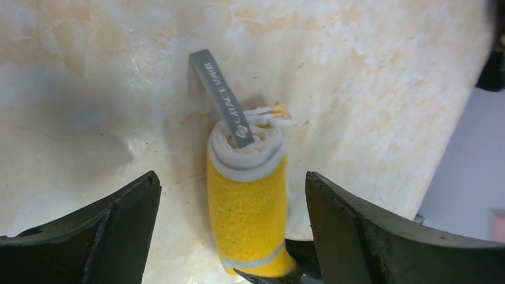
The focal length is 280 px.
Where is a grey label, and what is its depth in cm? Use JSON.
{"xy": [214, 83], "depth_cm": 15.8}
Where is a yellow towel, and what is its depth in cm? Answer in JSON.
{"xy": [247, 198], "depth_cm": 16.2}
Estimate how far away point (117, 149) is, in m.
0.15
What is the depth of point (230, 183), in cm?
16.0
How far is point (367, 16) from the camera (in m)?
0.26
